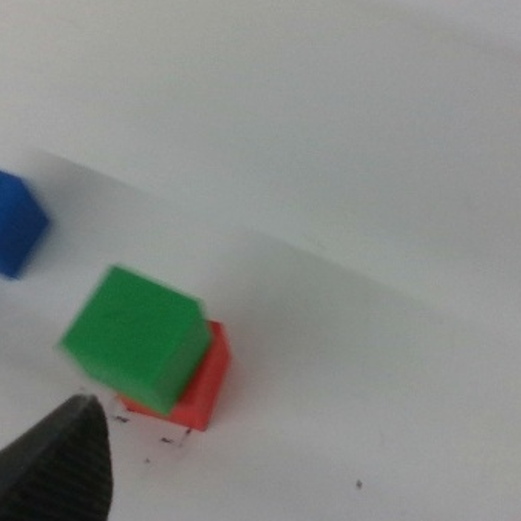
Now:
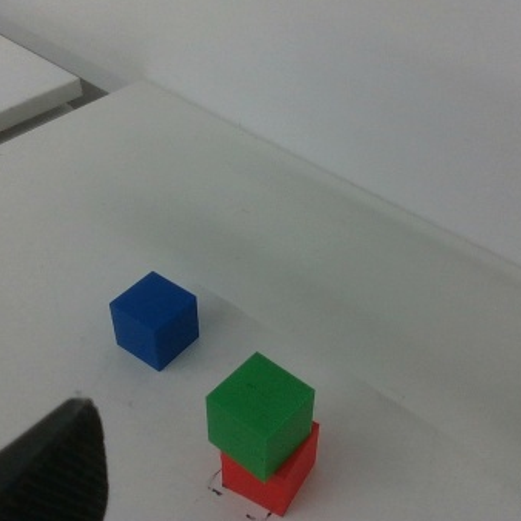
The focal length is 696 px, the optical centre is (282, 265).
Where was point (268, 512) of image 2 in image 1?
[187, 429]
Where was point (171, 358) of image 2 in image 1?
[22, 257]
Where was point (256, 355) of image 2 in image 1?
[115, 269]
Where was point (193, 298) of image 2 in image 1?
[22, 184]
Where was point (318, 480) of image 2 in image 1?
[237, 374]
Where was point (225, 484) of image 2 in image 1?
[130, 409]
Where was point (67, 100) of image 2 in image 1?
out of view
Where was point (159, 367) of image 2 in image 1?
[10, 273]
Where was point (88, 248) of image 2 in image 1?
out of view
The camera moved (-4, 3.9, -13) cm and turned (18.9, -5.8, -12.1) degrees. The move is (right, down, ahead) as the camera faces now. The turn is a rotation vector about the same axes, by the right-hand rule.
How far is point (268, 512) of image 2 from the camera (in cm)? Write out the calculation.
In image 1: (187, 429)
Lens distortion: small
Corrected for the turn = (187, 429) rotated by (-18.9, 5.8, 12.1) degrees = (187, 676)
Disparity in y = 676 - 512 = 164 px
Pixels from centre = 676 - 265 = 411 px
Depth = (focal length * move down - pixels from centre * move ahead) / disparity = (696 * 3.9 - 411 * (-13)) / 164 = (2714.4 - (-5343)) / 164 = 8057.4 / 164 = 49.1 cm
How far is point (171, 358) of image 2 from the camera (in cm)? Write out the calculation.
In image 1: (22, 257)
Lens distortion: small
Corrected for the turn = (22, 257) rotated by (-18.9, 5.8, 12.1) degrees = (74, 440)
Disparity in x = 74 - 171 = -97 px
Pixels from centre = 74 - 282 = -208 px
Depth = (focal length * move right - pixels from centre * move ahead) / disparity = (696 * (-4) - (-208) * (-13)) / (-97) = (-2784 - 2704) / (-97) = -5488 / (-97) = 56.6 cm
